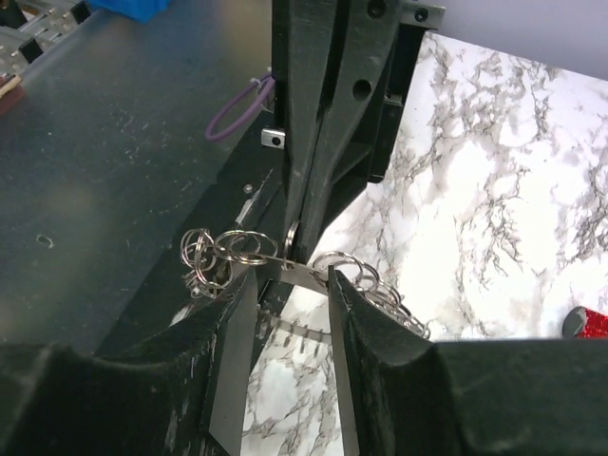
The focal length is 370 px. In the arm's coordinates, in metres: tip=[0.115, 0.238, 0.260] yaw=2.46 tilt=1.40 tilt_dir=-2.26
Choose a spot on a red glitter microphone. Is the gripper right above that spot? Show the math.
Red glitter microphone: at (583, 323)
Going straight down, the gripper lands at: (289, 377)
Gap right in the image ≈ 0.287 m
Gap up in the image ≈ 0.042 m
Image right, in the arm's axes = (cos(yaw), sin(yaw)) = (cos(2.46), sin(2.46)) = (-0.777, 0.630)
Image up, in the arm's axes = (-sin(yaw), cos(yaw)) = (-0.630, -0.777)
Move = gap right * image right + gap up * image up = 0.287 * (-0.777, 0.630) + 0.042 * (-0.630, -0.777) = (-0.249, 0.148) m
Goal = tip + move = (0.115, 0.238) + (-0.249, 0.148) = (-0.134, 0.386) m
Distance to move = sqrt((-0.249)^2 + 0.148^2) = 0.290 m
Lined up (within 0.02 m)? 0.290 >= 0.02, so no
